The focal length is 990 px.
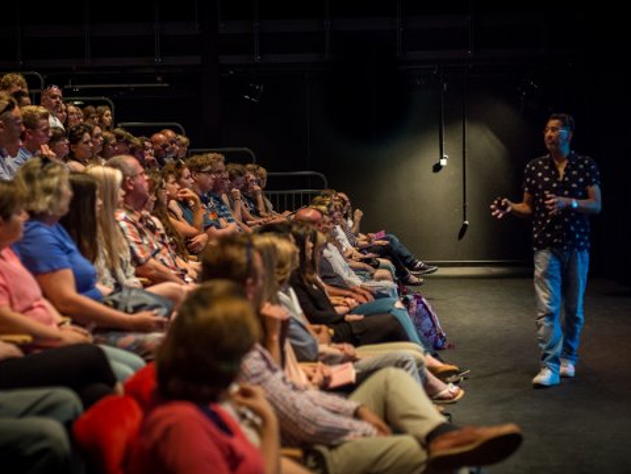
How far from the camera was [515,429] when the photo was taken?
294cm

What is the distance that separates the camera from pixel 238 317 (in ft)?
7.22

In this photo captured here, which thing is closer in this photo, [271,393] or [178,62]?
[271,393]

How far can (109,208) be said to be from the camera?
4243mm

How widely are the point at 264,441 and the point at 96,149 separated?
4.35 meters

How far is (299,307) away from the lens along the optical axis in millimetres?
4425

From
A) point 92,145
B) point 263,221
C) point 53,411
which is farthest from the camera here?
point 263,221

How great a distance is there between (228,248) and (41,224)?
947 mm

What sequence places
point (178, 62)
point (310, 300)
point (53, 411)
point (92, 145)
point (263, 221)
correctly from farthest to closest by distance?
1. point (178, 62)
2. point (263, 221)
3. point (92, 145)
4. point (310, 300)
5. point (53, 411)

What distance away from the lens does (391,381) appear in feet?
11.0

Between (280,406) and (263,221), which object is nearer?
(280,406)

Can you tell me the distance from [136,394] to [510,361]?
408 cm

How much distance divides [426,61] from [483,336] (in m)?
5.38

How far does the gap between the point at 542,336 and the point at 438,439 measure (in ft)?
8.94

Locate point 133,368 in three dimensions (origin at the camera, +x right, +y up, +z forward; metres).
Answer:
(-0.62, -0.44, 3.34)

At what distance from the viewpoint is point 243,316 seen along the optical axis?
2.21 metres

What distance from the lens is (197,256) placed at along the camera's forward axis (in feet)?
20.2

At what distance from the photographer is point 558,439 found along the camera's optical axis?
14.4 ft

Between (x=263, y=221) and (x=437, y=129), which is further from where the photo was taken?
(x=437, y=129)

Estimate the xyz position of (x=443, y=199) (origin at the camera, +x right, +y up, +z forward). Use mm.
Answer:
(1597, 467, 12382)

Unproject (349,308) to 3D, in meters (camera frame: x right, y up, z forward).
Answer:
(0.19, -0.41, 5.66)

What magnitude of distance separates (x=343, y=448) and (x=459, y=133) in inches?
386

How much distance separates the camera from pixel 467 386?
5.47m
